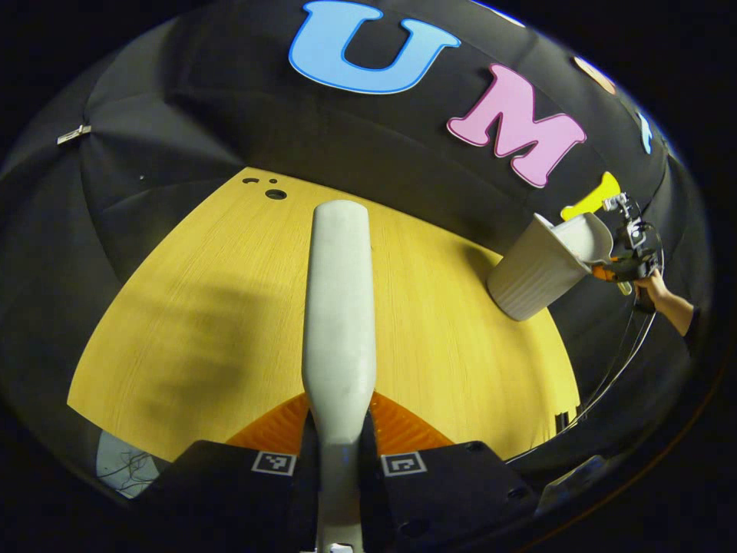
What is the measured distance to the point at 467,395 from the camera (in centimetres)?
35.3

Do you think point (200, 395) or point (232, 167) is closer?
point (200, 395)

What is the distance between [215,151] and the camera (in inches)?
20.07

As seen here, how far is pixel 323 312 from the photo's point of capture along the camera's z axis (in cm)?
11.2

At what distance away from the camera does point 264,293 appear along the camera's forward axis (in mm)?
350

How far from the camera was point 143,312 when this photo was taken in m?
0.233

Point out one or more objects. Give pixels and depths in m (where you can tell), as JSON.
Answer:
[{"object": "white broom", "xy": [338, 307], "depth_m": 0.114}, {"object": "wooden desktop", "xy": [213, 307], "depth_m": 0.296}, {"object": "bin", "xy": [533, 273], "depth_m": 0.501}, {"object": "dustpan", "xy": [587, 234]}, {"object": "cable", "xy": [629, 359]}, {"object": "black cloth wall", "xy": [336, 130], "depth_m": 0.509}]

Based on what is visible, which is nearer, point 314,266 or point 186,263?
point 314,266

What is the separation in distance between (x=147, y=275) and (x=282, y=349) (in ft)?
0.863

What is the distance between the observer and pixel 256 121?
0.468m

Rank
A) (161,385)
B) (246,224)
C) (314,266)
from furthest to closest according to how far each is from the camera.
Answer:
(246,224) → (161,385) → (314,266)

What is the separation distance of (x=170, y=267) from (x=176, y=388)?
0.224m

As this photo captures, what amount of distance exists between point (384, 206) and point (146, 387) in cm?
75.2

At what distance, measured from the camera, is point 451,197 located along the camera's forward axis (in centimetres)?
66.6

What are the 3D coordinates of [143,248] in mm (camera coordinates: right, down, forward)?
(-565, -88, 427)

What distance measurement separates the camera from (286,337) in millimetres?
315

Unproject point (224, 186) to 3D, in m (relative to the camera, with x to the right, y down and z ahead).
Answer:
(-0.363, -0.271, 0.516)

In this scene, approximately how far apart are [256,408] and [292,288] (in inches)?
8.59
